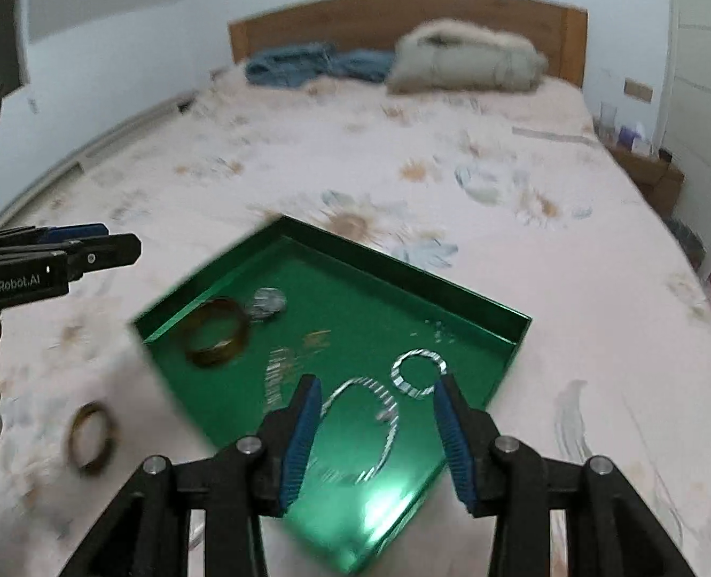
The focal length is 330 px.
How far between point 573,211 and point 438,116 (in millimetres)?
531

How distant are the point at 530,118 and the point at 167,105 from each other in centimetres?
209.0

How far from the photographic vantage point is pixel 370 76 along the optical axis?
1111 mm

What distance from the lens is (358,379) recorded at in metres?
0.245

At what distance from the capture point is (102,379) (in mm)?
260

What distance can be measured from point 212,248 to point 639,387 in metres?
0.496

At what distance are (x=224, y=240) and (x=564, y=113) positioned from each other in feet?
3.399

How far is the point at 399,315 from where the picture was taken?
289 millimetres

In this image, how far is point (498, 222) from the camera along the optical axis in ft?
1.268

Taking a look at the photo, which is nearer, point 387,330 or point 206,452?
point 206,452

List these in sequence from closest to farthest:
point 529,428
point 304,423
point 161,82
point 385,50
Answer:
point 304,423 → point 529,428 → point 385,50 → point 161,82

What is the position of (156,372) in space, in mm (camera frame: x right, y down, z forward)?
(-193, 79, 267)

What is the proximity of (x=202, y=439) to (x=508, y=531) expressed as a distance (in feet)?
0.782

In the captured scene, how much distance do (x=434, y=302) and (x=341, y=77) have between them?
1.236 m

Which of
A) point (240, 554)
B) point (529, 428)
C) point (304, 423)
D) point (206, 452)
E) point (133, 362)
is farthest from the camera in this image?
point (133, 362)

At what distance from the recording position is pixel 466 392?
224 millimetres

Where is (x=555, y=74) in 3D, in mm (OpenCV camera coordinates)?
(871, -973, 1034)

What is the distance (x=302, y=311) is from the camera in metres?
0.307

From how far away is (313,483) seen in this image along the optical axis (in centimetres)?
18.8

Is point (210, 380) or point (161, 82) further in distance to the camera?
point (161, 82)

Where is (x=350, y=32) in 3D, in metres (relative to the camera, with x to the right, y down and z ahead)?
(-0.052, -1.267, 1.258)

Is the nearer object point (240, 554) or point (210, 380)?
point (240, 554)

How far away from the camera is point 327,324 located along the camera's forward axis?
0.954ft
